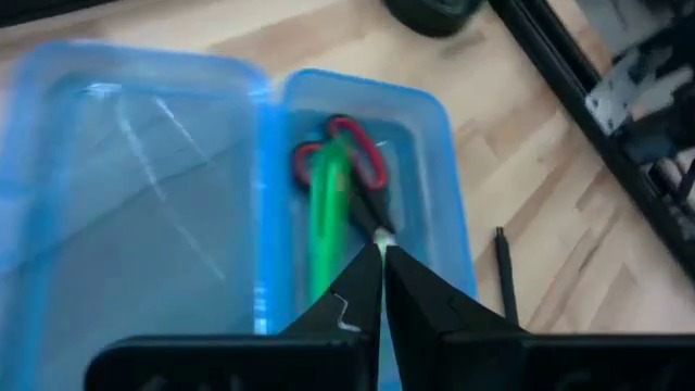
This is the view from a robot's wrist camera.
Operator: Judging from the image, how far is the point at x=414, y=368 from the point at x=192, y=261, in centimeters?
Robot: About 18.4 cm apart.
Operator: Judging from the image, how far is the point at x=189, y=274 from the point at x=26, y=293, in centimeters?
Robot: About 7.9 cm apart.
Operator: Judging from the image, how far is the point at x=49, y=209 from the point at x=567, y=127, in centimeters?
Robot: About 49.0 cm apart.
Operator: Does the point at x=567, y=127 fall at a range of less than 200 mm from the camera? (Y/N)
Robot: N
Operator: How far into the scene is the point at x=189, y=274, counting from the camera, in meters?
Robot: Depth: 0.217 m.
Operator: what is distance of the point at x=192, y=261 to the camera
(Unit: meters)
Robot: Looks like 0.220 m.
